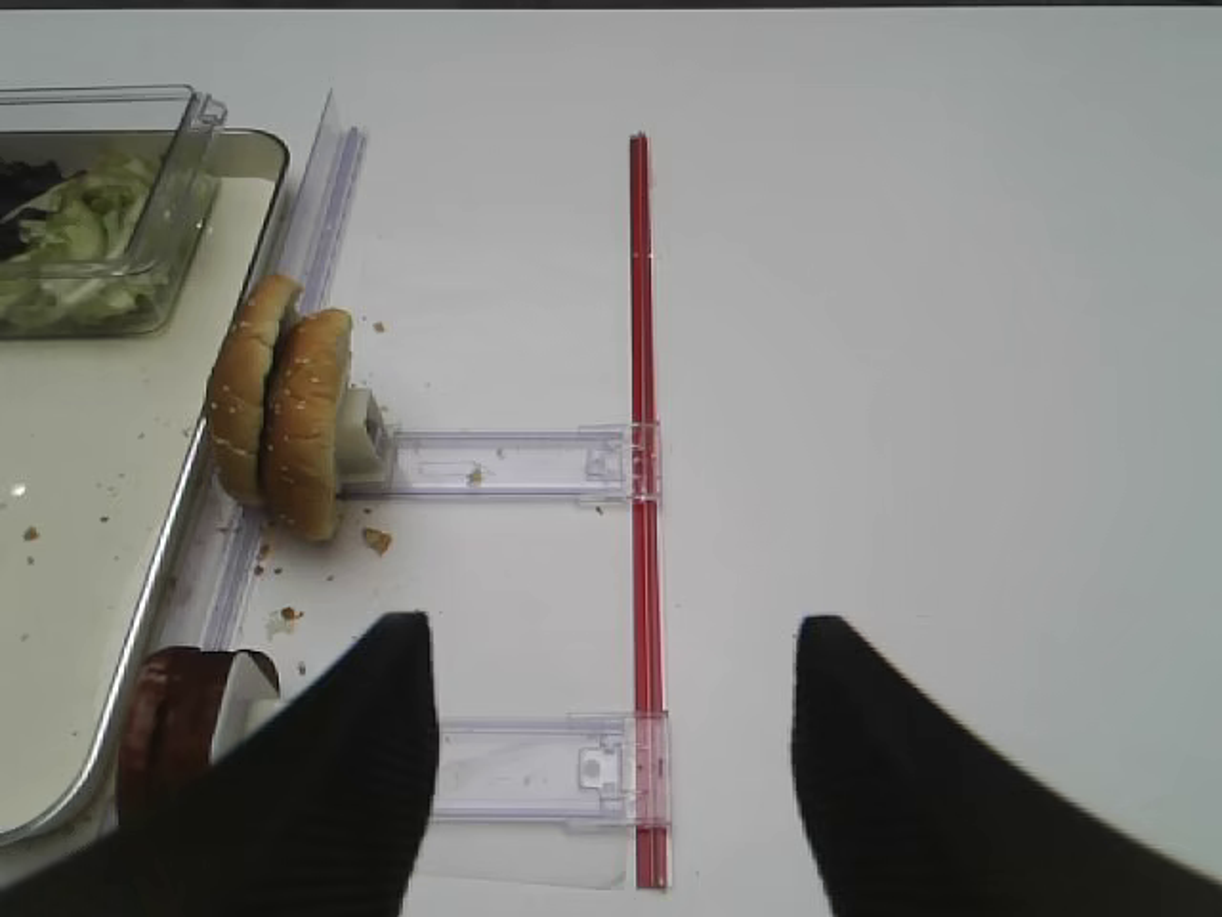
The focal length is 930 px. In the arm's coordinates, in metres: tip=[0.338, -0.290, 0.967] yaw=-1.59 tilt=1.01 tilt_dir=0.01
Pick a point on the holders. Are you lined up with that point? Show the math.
Holders: at (506, 461)
Going straight down, the gripper lands at: (640, 902)
Offset right in the picture ≈ -0.043 m
Offset up in the picture ≈ 0.131 m
Picture right, in the arm's axes = (cos(yaw), sin(yaw)) = (cos(-1.59), sin(-1.59)) = (-0.019, -1.000)
Picture up, in the arm's axes = (-sin(yaw), cos(yaw)) = (1.000, -0.019)
Move = offset right · picture right + offset up · picture up = -0.043 · (-0.019, -1.000) + 0.131 · (1.000, -0.019) = (0.132, 0.041) m
Target = tip + move = (0.338, -0.290) + (0.132, 0.041) = (0.470, -0.249) m
Length of the move = √(0.132² + 0.041²) = 0.138 m
Lined up (within 0.02 m)? 0.138 ≥ 0.02, so no
